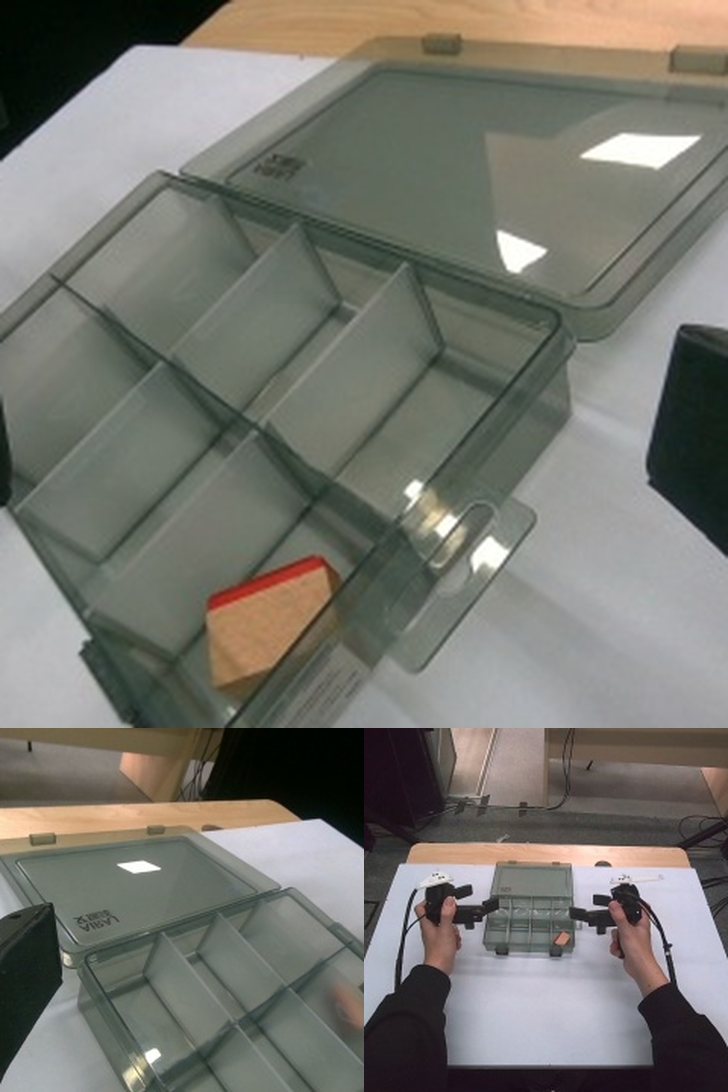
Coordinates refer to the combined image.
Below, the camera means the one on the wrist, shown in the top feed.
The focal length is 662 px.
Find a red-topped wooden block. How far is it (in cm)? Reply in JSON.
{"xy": [271, 623], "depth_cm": 16.6}
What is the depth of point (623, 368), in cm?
18.6
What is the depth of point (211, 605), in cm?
17.6
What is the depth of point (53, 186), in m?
0.422
